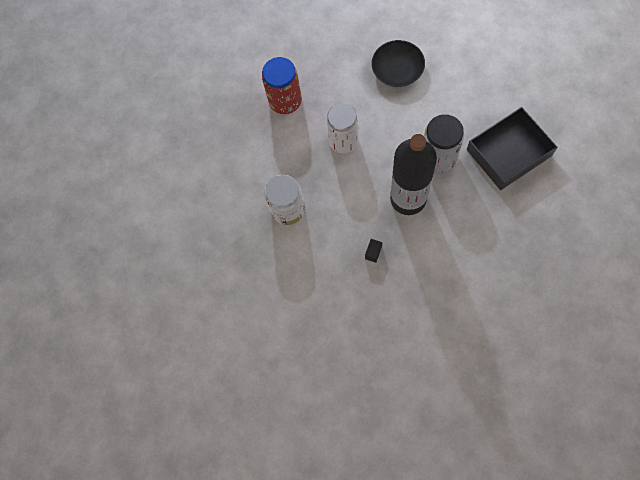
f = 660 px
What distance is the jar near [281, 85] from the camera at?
5.1 feet
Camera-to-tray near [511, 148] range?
5.2 feet
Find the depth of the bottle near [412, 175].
4.4 feet
